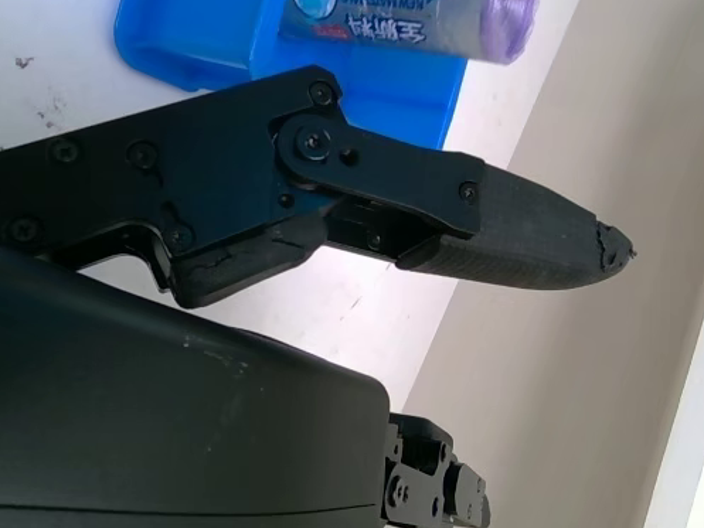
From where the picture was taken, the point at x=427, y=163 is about 10 cm away.
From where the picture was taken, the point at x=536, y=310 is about 77 cm away.
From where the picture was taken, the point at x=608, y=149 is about 85 cm away.
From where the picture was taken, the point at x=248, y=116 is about 8 cm away.
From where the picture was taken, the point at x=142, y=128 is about 8 cm away.
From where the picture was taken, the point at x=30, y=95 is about 18 cm away.
